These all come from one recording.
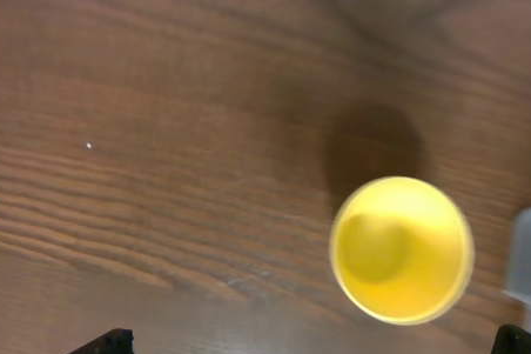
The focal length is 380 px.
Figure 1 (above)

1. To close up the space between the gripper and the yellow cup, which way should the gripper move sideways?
Right.
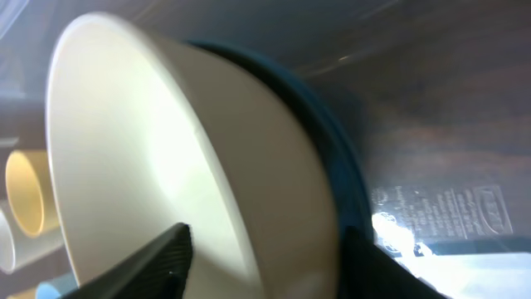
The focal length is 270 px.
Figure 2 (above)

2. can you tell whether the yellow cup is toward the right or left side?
Left.
